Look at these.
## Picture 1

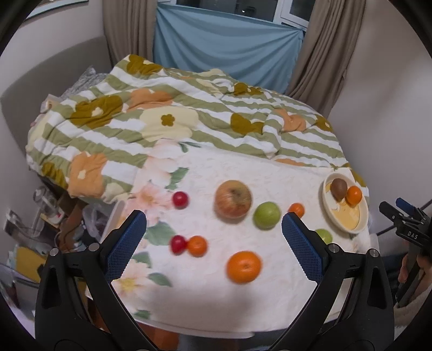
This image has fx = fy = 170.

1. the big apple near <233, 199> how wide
Roughly 6.9 cm.
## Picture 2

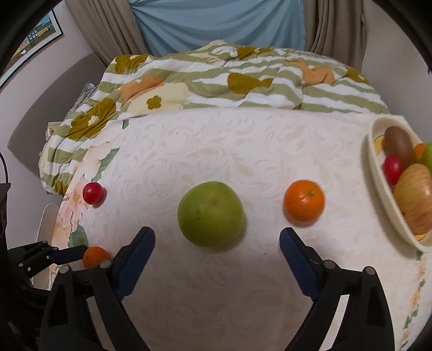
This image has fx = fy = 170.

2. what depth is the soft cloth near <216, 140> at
Its depth is about 19.7 cm.
